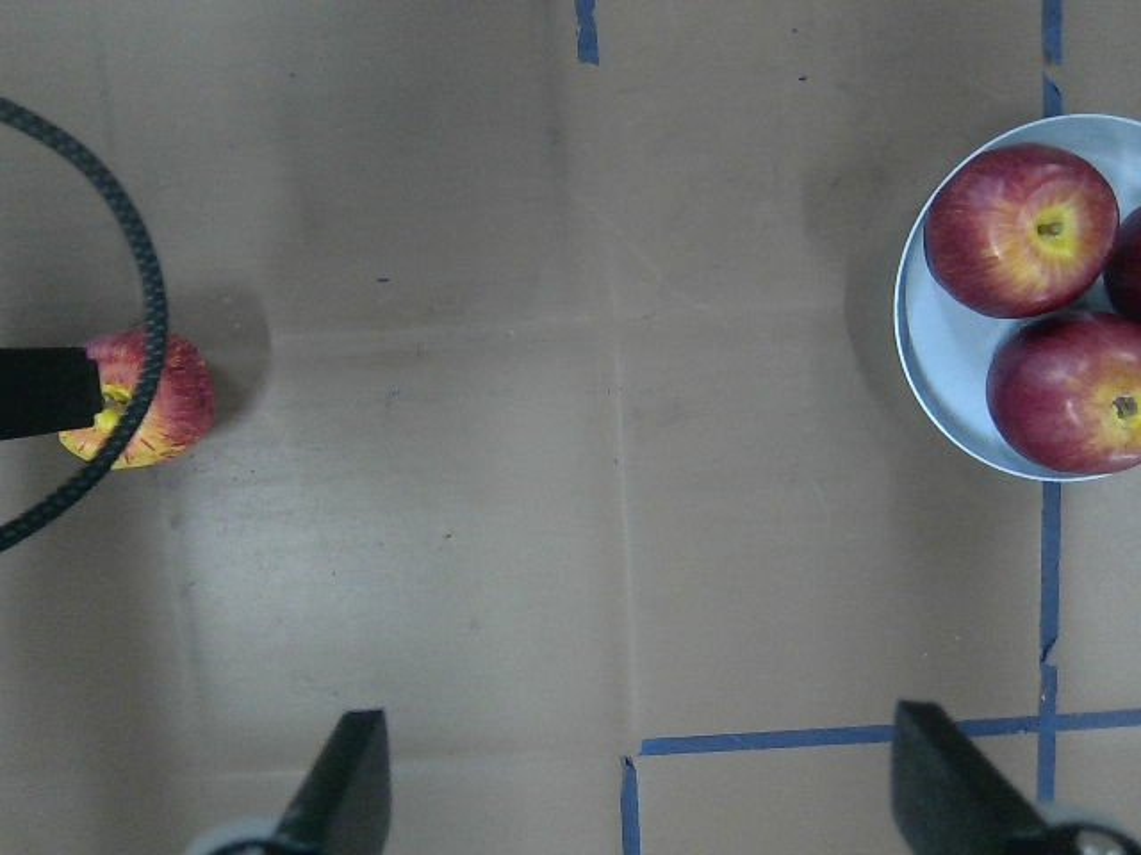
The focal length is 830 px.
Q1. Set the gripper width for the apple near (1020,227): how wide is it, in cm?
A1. approx. 7.8 centimetres

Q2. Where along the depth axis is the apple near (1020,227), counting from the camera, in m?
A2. approx. 0.358 metres

